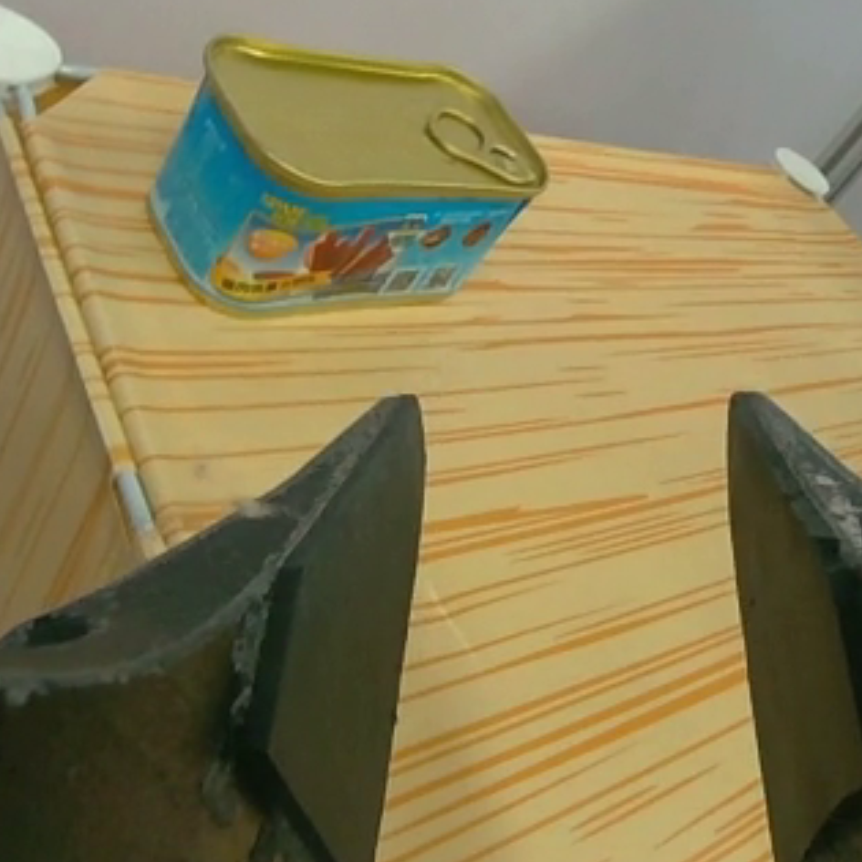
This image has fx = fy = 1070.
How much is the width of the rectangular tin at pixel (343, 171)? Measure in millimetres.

around 98 mm

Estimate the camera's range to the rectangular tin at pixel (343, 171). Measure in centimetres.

around 25.6 cm

